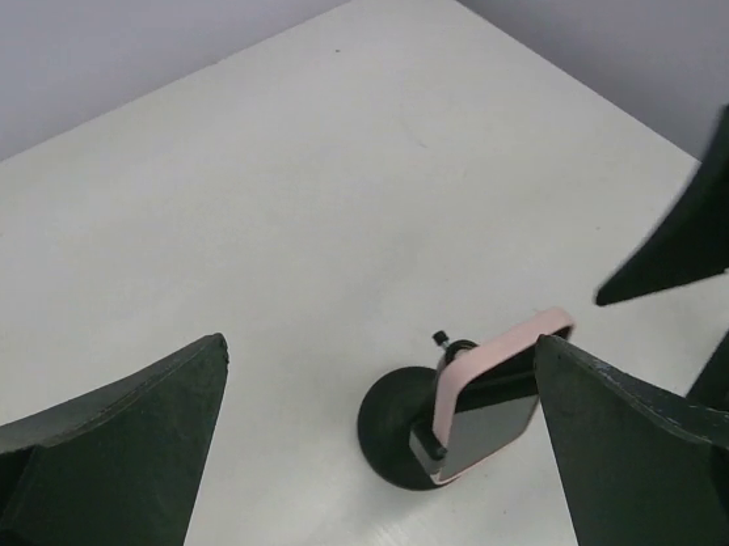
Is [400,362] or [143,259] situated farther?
[143,259]

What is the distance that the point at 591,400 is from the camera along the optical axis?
10.5 cm

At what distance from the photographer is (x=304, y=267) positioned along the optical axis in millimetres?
547

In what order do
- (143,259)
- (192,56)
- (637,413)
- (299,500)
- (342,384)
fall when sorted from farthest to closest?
(192,56)
(143,259)
(342,384)
(299,500)
(637,413)

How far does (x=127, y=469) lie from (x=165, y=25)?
65.0 cm

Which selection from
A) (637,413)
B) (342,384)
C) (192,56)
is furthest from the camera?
(192,56)

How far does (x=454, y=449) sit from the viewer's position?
28.7 cm

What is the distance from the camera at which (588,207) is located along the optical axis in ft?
2.064

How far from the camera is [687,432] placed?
75 mm

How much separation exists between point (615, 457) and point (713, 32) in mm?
770

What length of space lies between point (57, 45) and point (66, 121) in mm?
90

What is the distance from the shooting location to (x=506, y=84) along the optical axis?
0.740 m

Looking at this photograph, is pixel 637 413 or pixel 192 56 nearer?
pixel 637 413

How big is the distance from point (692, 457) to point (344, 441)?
411 mm

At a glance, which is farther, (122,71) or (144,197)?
(122,71)

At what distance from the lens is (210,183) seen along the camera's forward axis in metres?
0.595

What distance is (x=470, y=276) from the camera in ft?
1.836

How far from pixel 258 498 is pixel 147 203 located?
337 millimetres

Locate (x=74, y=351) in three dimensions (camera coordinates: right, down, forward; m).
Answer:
(-0.267, 0.073, 0.479)

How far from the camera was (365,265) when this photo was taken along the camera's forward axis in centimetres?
55.6

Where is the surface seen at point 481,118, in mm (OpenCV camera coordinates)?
(160, -209, 696)

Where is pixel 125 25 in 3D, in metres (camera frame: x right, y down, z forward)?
(-0.266, -0.275, 0.587)

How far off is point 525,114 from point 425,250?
285 millimetres
